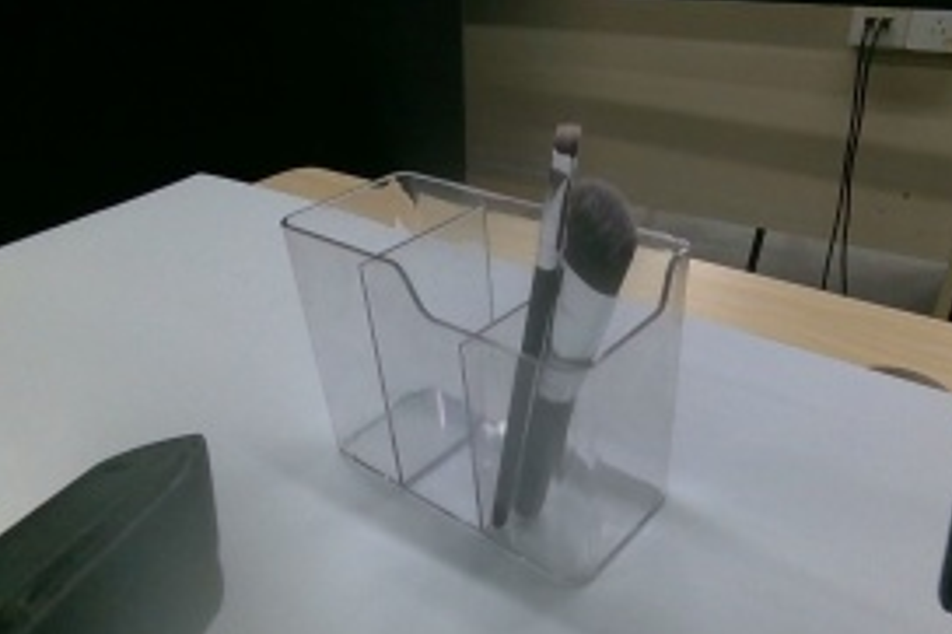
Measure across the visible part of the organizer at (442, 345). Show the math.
True size ≈ 13.0 cm
Edge pixels: (314, 335), (671, 422)
Apparent size = sqrt((671 - 314)^2 + (422 - 335)^2) = 367 px
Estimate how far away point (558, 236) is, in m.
0.180
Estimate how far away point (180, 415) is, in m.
0.345
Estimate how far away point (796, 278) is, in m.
1.861
